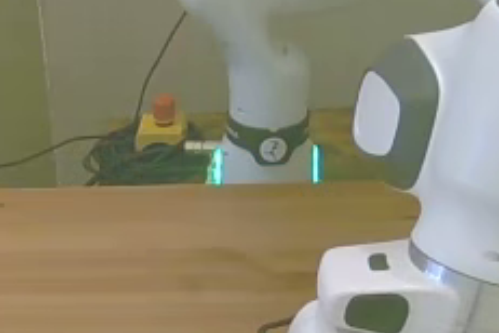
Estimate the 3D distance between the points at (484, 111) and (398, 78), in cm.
7.1
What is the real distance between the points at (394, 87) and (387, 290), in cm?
11.2
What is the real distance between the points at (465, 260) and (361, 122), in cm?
12.1
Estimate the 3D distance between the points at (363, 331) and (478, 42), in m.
0.158
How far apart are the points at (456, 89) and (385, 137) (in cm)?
5.4
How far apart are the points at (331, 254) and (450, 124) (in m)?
0.102
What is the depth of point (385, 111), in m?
0.469
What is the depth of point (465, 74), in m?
0.417
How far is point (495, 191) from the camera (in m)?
0.403
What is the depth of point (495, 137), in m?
0.397
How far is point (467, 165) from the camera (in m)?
0.411
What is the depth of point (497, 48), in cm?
39.7
